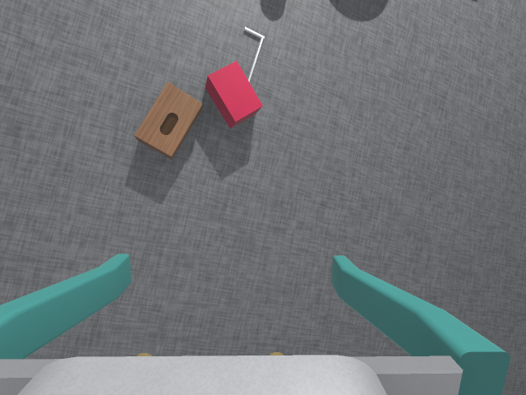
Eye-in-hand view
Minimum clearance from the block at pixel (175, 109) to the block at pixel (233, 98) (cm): 2 centimetres
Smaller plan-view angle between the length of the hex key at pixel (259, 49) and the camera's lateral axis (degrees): 72 degrees
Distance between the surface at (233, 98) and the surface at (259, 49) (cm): 8 centimetres
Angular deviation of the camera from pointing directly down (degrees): 17 degrees
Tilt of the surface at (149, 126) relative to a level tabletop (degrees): 0 degrees
